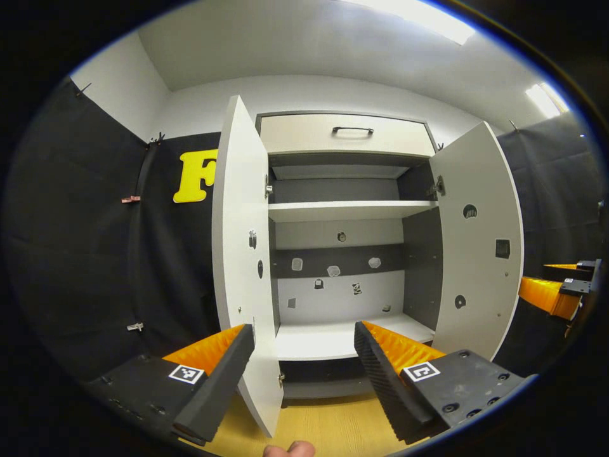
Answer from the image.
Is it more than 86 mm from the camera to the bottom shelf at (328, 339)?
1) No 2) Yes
2
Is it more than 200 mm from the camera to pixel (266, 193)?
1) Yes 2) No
2
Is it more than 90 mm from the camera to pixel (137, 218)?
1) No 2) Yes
2
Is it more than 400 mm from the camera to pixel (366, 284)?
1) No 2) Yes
1
